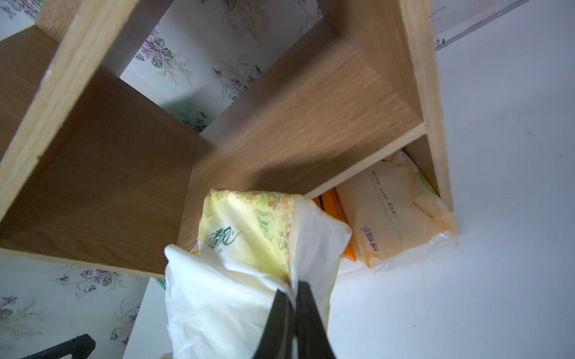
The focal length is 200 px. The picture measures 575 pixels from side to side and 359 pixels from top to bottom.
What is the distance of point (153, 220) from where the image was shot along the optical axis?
258 mm

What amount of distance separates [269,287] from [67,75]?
4.57 inches

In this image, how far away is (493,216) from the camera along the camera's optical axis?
224 mm

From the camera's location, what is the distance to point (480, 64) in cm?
30.8

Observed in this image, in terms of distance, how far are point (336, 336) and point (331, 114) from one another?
26.0cm

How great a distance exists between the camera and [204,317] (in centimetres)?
11.2

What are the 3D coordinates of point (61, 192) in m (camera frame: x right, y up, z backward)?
(-0.225, -0.013, -0.199)

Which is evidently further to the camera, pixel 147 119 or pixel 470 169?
pixel 147 119

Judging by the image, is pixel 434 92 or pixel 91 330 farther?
pixel 91 330

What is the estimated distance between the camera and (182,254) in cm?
12.9

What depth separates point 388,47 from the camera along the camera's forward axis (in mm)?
127

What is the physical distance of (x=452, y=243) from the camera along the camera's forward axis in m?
0.211

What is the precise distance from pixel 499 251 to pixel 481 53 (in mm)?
288

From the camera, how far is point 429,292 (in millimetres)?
228

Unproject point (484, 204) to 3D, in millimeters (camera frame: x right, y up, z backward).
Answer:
(227, -28, -233)

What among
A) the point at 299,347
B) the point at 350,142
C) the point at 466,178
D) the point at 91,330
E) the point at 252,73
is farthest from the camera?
the point at 91,330

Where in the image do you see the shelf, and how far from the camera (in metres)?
(280, 124), 0.240 metres

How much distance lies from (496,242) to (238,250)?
0.270m
